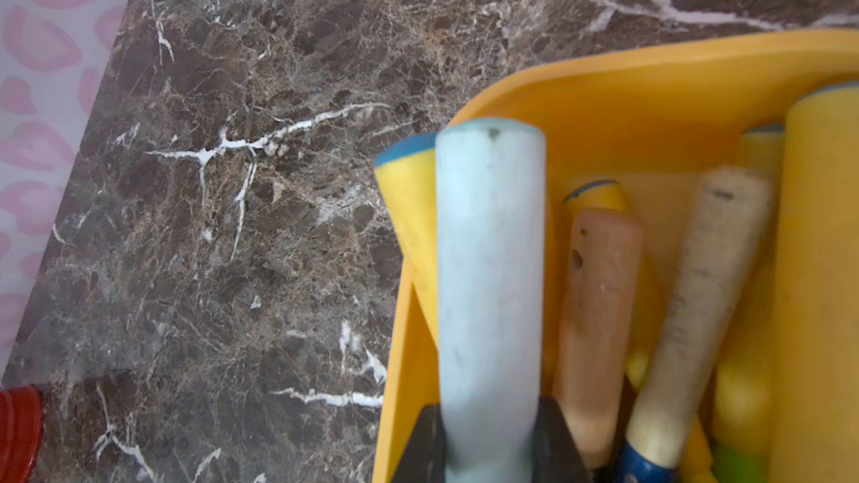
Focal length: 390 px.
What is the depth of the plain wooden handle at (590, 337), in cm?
12.3
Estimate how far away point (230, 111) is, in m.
0.328
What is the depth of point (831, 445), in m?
0.086
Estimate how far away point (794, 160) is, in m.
0.106
